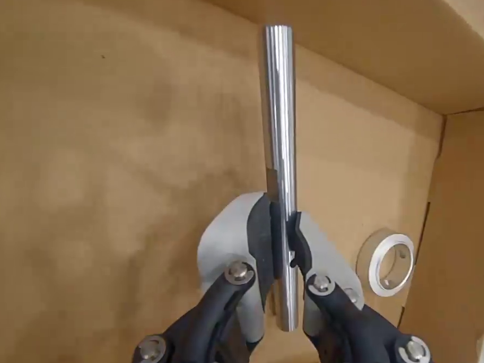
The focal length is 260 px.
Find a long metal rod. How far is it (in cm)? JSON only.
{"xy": [278, 46], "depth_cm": 9.7}
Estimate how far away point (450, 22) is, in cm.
11.2
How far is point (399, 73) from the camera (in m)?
0.167
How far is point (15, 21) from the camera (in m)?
0.093
